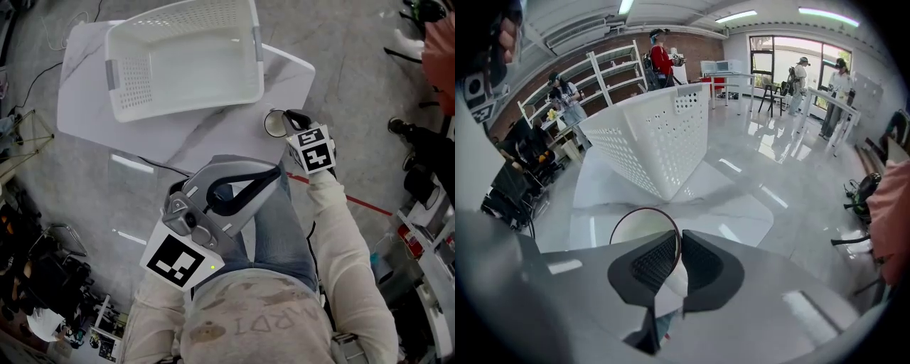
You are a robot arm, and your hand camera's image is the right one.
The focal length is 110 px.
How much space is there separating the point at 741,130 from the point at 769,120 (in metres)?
0.950

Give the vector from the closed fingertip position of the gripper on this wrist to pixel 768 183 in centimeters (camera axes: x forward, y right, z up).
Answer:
(61.6, 71.0, 2.1)

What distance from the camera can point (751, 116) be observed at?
1.705 meters

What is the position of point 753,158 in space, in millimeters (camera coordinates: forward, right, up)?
(925, 720, 197)

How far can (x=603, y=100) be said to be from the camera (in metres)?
2.137

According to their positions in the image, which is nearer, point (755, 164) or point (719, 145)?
point (755, 164)

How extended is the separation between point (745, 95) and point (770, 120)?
3022mm

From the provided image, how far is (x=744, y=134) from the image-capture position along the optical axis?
49.29 inches

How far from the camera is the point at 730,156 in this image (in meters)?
1.001

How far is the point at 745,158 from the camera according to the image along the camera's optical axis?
0.940 meters

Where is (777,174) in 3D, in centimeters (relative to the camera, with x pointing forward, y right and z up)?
(75.7, 84.3, 4.0)

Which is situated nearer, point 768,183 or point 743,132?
point 768,183

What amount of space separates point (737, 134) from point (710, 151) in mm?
557

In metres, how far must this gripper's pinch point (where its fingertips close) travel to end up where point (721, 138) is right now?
1.366

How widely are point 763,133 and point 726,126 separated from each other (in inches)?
21.78

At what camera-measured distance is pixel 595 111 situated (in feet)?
7.199

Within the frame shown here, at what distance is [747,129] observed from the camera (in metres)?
1.337

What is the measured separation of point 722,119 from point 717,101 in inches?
68.57

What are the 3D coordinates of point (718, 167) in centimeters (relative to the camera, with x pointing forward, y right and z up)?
(92.4, 33.8, 10.4)

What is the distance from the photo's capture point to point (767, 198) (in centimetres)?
64.2

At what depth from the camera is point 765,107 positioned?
212.6cm

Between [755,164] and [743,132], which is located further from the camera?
[743,132]

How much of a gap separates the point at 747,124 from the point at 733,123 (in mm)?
232
